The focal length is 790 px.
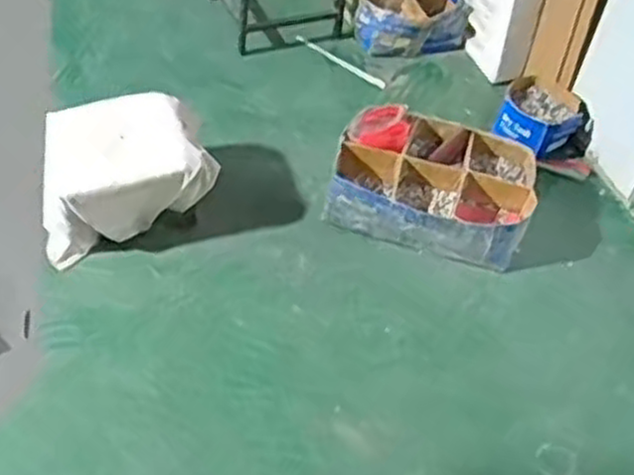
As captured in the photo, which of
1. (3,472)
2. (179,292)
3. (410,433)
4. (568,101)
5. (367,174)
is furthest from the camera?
(568,101)

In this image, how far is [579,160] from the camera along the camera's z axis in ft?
5.395

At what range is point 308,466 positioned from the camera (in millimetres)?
1160

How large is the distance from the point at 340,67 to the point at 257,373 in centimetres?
84.7

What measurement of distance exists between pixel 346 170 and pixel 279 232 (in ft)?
0.672

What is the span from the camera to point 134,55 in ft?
5.560

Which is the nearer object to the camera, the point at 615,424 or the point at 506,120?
the point at 615,424

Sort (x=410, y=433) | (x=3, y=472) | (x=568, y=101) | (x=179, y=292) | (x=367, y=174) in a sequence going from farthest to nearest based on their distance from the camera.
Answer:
(x=568, y=101), (x=367, y=174), (x=179, y=292), (x=410, y=433), (x=3, y=472)

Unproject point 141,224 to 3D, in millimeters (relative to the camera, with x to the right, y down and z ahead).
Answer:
(-312, -24, 1387)

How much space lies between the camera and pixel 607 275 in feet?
4.805

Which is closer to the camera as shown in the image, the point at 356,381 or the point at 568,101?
the point at 356,381

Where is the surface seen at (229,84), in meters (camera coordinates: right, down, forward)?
(-0.196, -0.340, 1.740)

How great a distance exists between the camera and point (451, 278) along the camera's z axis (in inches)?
56.53

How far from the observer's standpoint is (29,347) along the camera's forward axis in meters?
1.223

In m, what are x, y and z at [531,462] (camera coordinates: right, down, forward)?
(0.327, 0.344, 1.216)

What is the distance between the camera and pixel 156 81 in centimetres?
172.0

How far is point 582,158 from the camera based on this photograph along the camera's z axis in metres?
1.647

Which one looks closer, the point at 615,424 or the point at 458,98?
the point at 615,424

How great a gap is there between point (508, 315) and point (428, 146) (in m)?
0.375

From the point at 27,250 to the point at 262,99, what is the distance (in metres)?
0.639

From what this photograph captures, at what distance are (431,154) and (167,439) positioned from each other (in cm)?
75.2

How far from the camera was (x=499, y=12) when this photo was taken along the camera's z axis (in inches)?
70.51

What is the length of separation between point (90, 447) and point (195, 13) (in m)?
1.141
